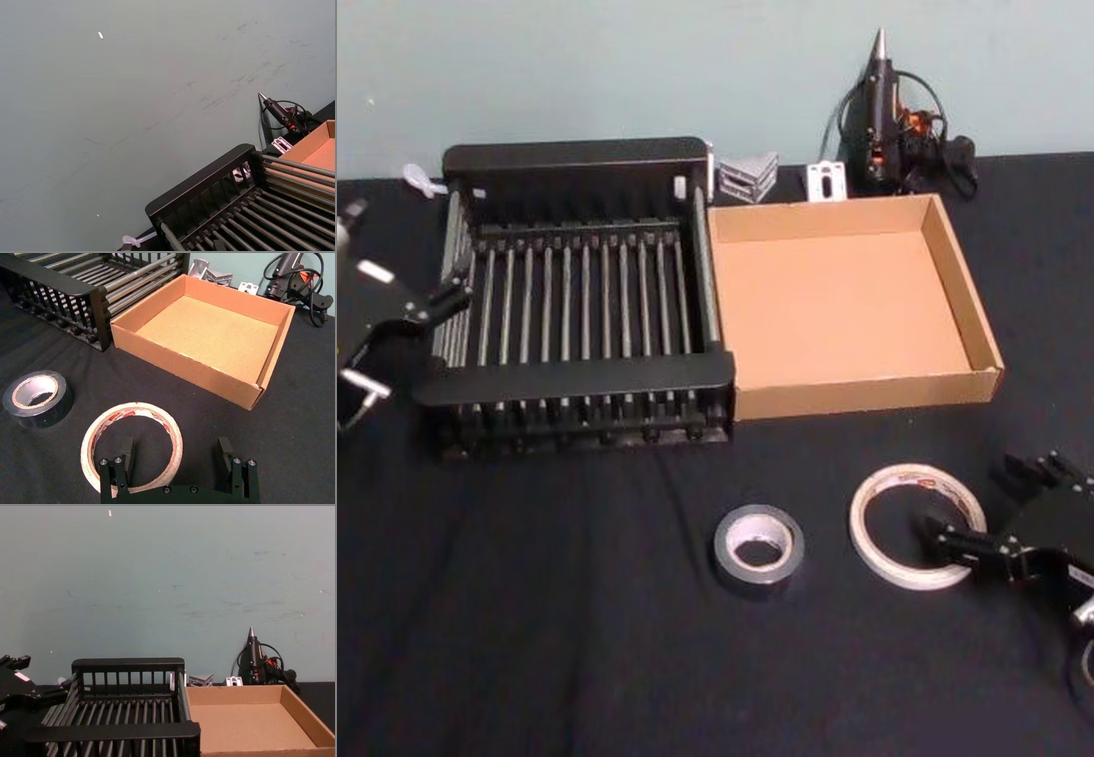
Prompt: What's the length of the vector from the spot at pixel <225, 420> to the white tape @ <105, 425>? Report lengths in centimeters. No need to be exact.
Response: The Euclidean distance from the spot at pixel <225, 420> to the white tape @ <105, 425> measures 13 centimetres.

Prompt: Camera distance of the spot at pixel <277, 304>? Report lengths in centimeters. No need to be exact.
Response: Seen from the camera, the spot at pixel <277, 304> lies at a depth of 33 centimetres.

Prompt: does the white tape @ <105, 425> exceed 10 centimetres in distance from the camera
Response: yep

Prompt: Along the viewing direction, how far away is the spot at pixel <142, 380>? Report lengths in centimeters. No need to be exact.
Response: Measured from the camera, the spot at pixel <142, 380> is 26 centimetres away.

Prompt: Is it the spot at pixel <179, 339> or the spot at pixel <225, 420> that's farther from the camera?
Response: Given the spot at pixel <179, 339> and the spot at pixel <225, 420>, the farther one from the lens is the spot at pixel <179, 339>.

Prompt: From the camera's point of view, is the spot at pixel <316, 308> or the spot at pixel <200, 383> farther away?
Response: Depth comparison of the spot at pixel <200, 383> and the spot at pixel <316, 308>: the farther is the spot at pixel <316, 308>.

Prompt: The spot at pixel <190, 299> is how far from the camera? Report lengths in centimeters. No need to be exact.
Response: From where the picture was taken, the spot at pixel <190, 299> is about 40 centimetres away.

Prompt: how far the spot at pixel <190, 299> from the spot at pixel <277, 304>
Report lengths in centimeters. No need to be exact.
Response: The direct distance between the spot at pixel <190, 299> and the spot at pixel <277, 304> works out to 15 centimetres.

